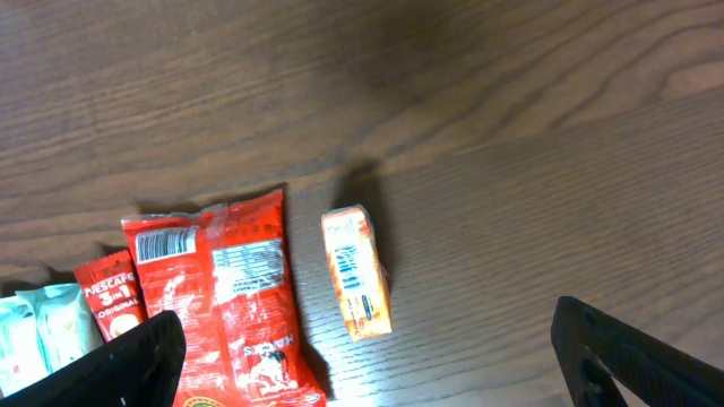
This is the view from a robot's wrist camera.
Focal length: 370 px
Question: Pick the orange box at (x=358, y=275) as your reference: is the red pouch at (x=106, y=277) to the left or to the right in the frame?
Answer: Left

Question: If we want the gripper farther from the white barcode label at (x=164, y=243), do we nudge it right or left?
Answer: Right

